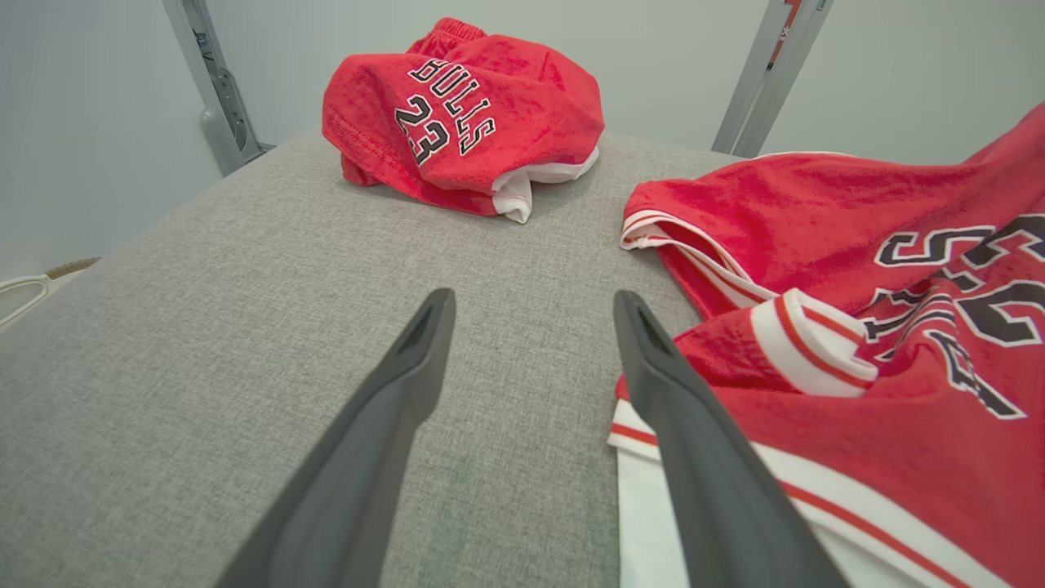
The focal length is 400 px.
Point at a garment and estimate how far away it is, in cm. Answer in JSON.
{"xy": [462, 117], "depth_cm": 23.5}
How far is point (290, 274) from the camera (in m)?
0.213
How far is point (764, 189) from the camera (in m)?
0.225
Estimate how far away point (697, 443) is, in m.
0.065
